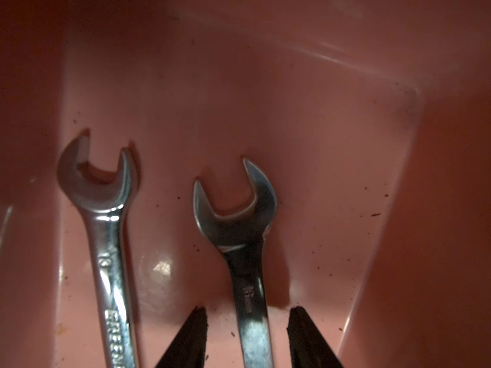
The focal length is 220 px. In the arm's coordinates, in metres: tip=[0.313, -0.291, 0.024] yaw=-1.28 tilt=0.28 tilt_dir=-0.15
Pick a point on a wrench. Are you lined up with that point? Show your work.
Wrench: pixel (235, 232)
Spot straight below the gripper: (247, 314)
Gap right in the image ≈ -0.005 m
Gap up in the image ≈ 0.036 m
Image right, in the arm's axes = (cos(yaw), sin(yaw)) = (cos(-1.28), sin(-1.28)) = (0.287, -0.958)
Image up, in the arm's axes = (-sin(yaw), cos(yaw)) = (0.958, 0.287)
Move = gap right × image right + gap up × image up = -0.005 × (0.287, -0.958) + 0.036 × (0.958, 0.287) = (0.033, 0.015) m
Goal = tip + move = (0.313, -0.291) + (0.033, 0.015) = (0.346, -0.276) m
Distance to move = √(0.033² + 0.015²) = 0.036 m
Lined up (within 0.02 m)? 0.036 ≥ 0.02, so no
